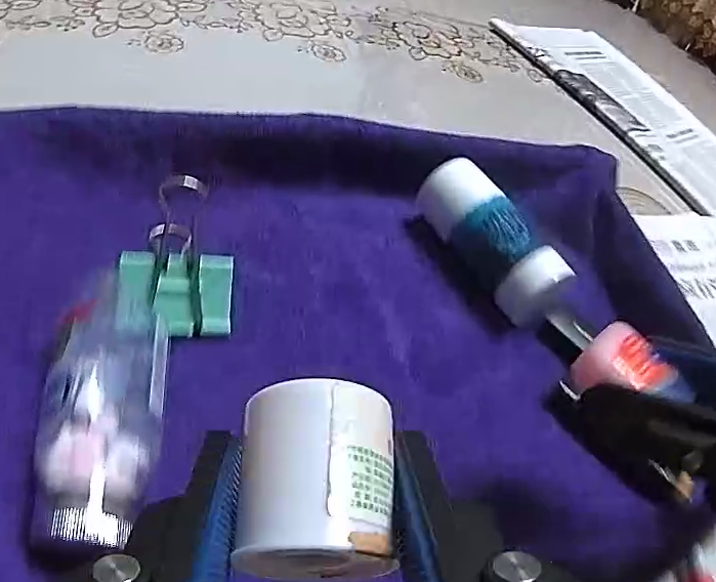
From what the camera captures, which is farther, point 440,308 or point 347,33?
point 347,33

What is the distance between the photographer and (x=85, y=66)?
0.319 metres

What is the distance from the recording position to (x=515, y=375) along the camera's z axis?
26.0cm

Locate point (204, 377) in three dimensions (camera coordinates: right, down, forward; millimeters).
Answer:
(-53, 30, 212)

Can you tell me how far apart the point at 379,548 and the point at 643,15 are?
308.3cm

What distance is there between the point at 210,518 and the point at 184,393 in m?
0.121

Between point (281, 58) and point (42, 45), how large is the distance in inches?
5.91

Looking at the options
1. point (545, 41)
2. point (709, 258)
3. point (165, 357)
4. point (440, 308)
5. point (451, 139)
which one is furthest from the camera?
point (545, 41)

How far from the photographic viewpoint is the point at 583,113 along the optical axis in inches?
18.91

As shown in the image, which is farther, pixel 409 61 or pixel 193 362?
pixel 409 61

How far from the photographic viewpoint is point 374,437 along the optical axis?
0.104m

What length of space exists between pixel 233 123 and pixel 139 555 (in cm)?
21.4

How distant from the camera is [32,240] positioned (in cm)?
21.9

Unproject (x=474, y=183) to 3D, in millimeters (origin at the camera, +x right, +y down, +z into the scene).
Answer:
(53, -48, 281)

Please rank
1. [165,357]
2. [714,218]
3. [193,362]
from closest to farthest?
[165,357], [193,362], [714,218]

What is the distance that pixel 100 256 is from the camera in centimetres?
22.9

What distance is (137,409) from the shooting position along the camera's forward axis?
16.8 cm

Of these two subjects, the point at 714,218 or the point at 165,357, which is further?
the point at 714,218

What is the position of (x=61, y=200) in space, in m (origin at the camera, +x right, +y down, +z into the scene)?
(-0.119, -0.037, 0.232)

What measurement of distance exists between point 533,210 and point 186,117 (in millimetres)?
191

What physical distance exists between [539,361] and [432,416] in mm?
65

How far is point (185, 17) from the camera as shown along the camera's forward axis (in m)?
0.384

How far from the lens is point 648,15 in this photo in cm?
250.8
